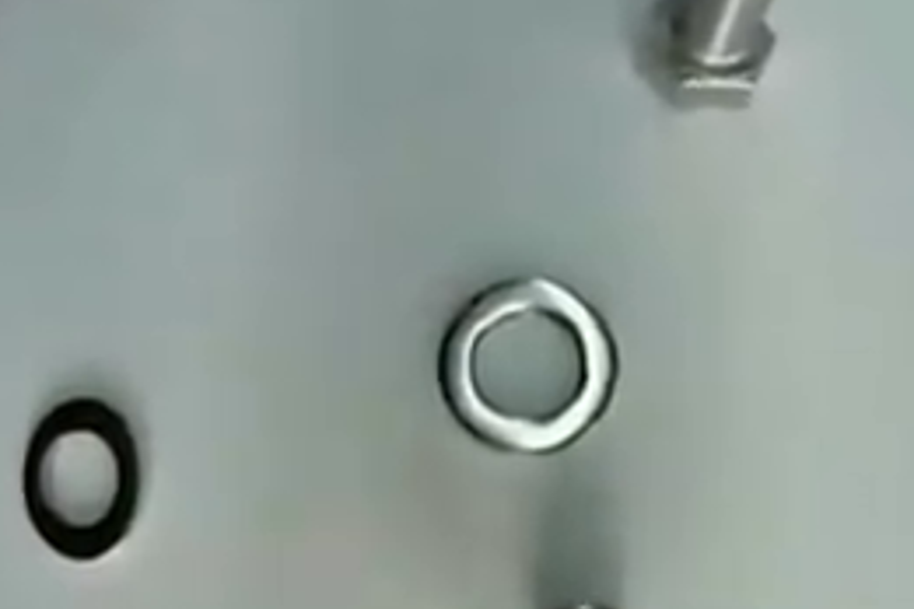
A gripper closing on the small washer seen at 548,299 needs an opening of about 1.4 in.
